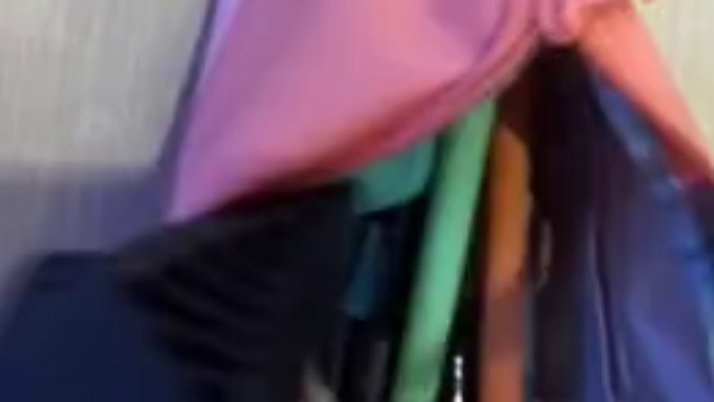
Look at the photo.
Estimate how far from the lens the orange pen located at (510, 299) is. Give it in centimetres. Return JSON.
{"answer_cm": 23.5}

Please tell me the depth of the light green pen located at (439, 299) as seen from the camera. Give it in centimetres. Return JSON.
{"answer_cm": 23.1}

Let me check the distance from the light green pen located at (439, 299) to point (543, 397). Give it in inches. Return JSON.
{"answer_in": 1.6}

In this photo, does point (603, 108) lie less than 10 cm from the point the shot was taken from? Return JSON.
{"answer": false}

